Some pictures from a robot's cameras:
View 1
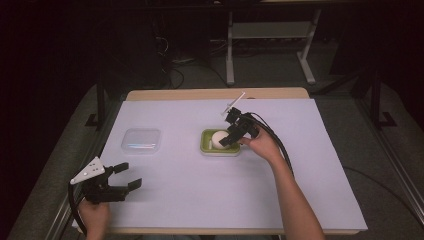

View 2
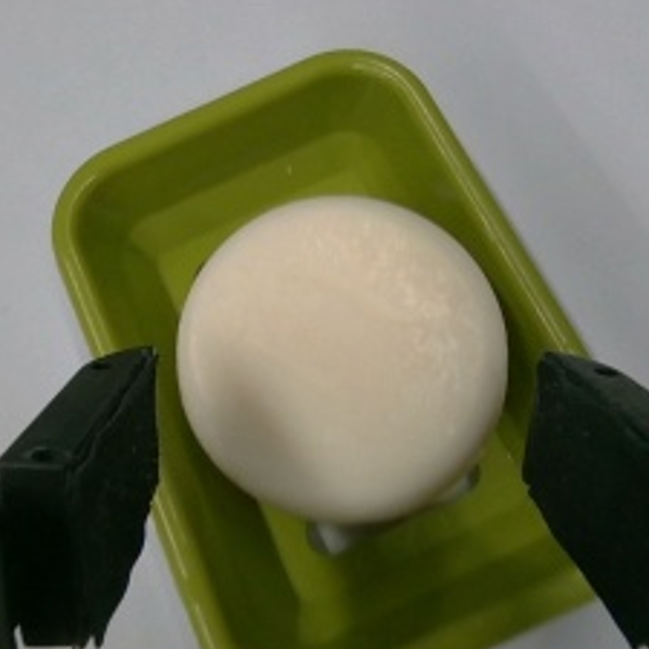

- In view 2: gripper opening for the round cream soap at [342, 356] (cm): 6.3
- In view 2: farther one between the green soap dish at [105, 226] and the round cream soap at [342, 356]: green soap dish
